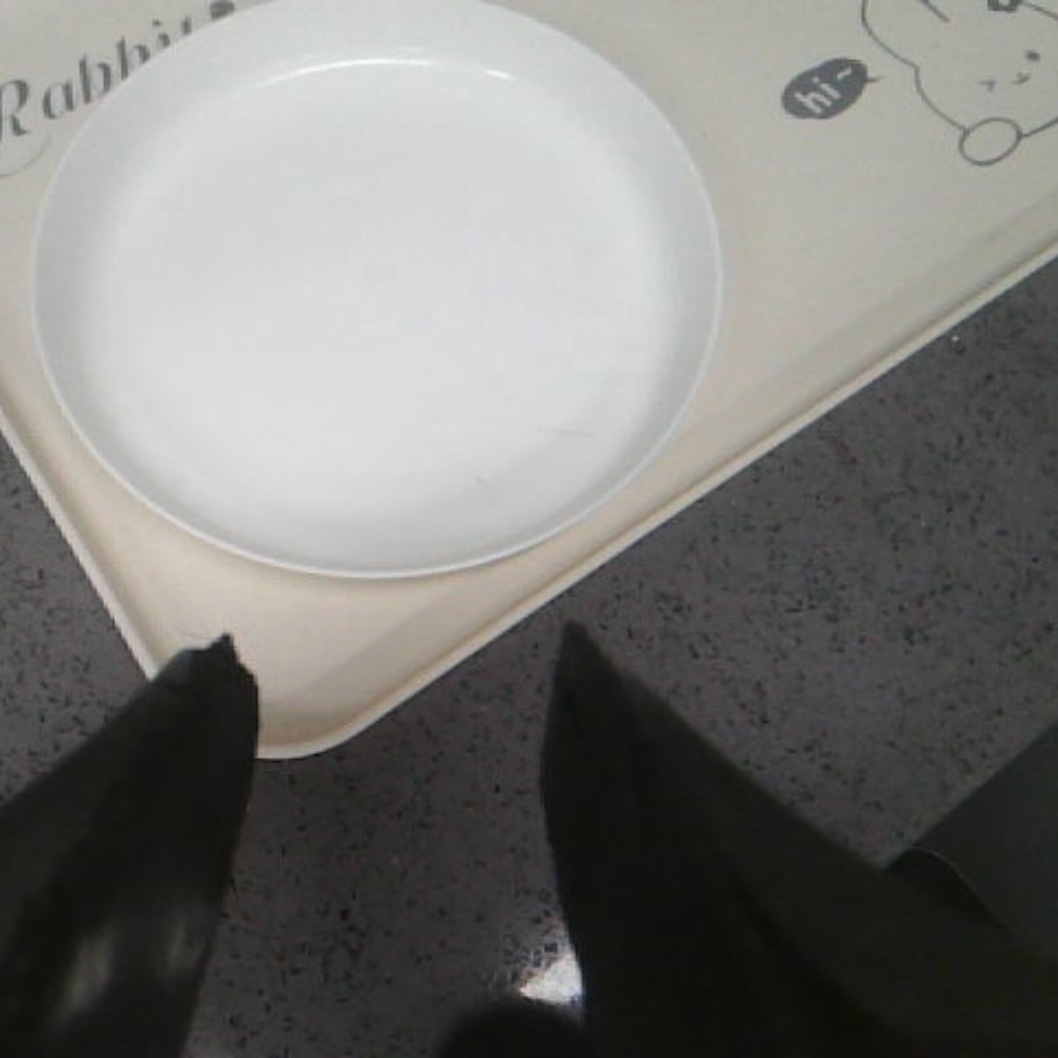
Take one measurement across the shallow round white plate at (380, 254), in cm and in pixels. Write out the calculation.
Physical span: about 18.4 cm
Opposite edges: (36, 288), (719, 288)
Apparent span = 719 - 36 = 683 px
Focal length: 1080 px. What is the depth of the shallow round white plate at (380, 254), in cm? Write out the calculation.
Distance = focal length * physical span / apparent span = 1080 * 18.4 / 683 = 29.1 cm
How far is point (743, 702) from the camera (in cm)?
26.6
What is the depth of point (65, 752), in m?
0.259
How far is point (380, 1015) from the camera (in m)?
0.239
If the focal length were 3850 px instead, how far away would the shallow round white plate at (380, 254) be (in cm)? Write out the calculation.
Distance = focal length * physical span / apparent span = 3850 * 18.4 / 683 = 103.7 cm
